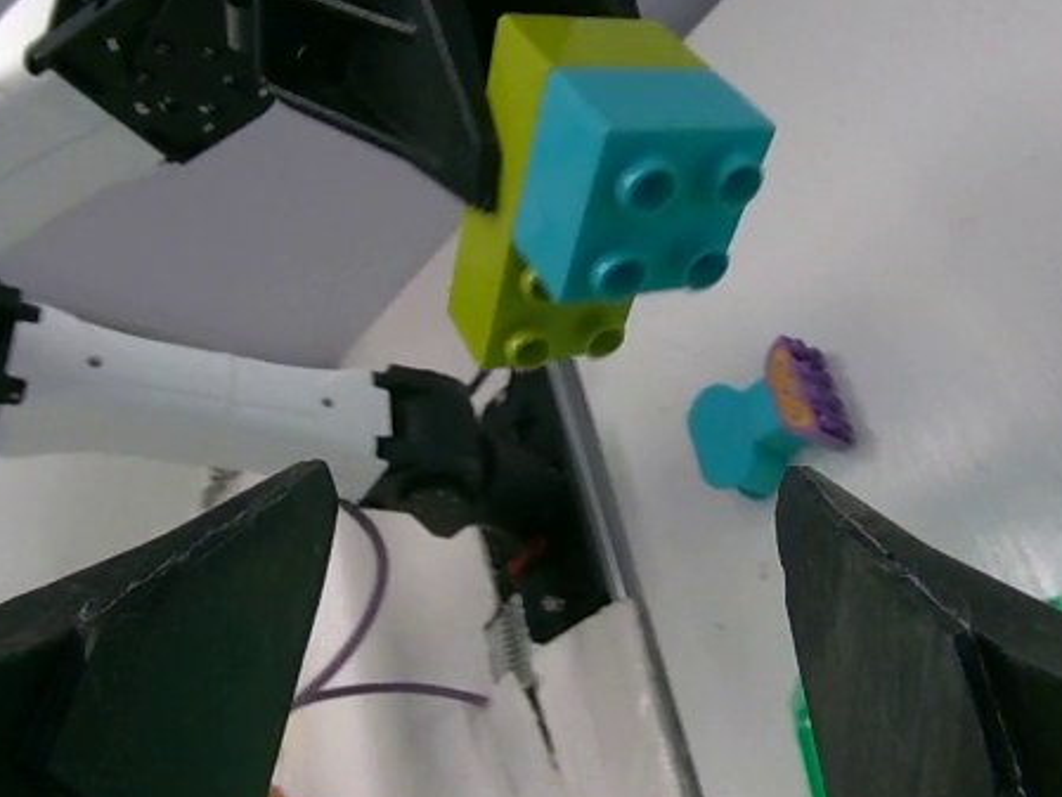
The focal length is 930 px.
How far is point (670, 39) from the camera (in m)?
0.16
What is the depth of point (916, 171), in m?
0.51
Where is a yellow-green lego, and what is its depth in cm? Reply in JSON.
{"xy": [512, 327], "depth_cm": 17.6}
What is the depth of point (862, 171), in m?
0.54
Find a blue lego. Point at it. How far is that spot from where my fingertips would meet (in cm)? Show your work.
Where the fingertips would meet: at (552, 479), depth ~ 14.9 cm
Blue lego: at (644, 173), depth ~ 13.3 cm
Forward = object depth - fingertip depth = 13.3 - 14.9 = -1.6 cm
Right of the fingertips ~ 1.4 cm
Down from the fingertips ~ -4.6 cm
Straight-line distance = sqrt(forward**2 + right**2 + down**2) = sqrt((-1.6)**2 + 1.4**2 + (-4.6)**2) = 5.1 cm
